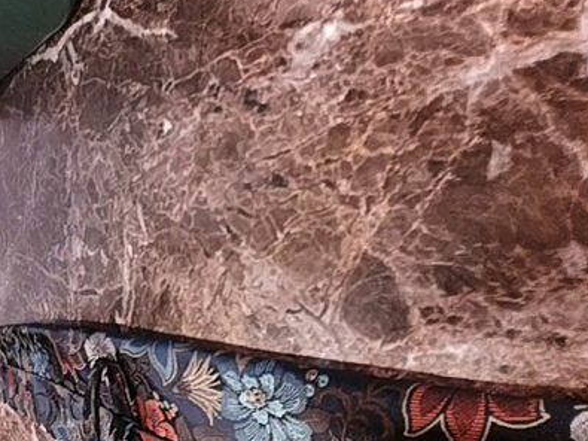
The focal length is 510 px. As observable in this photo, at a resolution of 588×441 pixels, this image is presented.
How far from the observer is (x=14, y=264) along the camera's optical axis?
0.244 meters

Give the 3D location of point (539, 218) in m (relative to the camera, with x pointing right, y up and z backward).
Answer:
(0.040, 0.001, -0.077)

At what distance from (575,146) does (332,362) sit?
0.217ft

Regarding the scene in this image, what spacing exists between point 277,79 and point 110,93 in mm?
77

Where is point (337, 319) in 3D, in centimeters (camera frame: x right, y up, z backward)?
(0.9, -2.1, -10.7)

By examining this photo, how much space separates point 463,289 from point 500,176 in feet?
0.068

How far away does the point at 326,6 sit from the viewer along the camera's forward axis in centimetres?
10.1

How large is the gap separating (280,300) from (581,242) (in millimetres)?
68

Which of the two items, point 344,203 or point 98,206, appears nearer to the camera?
point 344,203

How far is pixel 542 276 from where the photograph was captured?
7.8cm

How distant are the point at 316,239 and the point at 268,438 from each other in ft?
0.169

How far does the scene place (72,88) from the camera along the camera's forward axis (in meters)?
0.181

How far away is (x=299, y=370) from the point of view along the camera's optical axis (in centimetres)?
11.0

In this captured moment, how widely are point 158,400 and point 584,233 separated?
0.417ft

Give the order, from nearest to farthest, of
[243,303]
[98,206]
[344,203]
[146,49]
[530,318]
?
[530,318] < [344,203] < [243,303] < [146,49] < [98,206]

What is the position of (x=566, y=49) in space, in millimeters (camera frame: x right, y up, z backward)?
(44, 27, -71)

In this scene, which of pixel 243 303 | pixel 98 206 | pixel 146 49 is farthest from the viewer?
pixel 98 206

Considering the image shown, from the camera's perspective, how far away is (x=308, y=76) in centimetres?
10.6

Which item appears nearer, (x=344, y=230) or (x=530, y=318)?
(x=530, y=318)

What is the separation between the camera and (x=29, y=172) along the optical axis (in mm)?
219

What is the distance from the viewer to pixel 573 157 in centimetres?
7.3

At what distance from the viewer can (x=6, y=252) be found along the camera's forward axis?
254 millimetres

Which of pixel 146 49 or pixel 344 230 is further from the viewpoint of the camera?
pixel 146 49
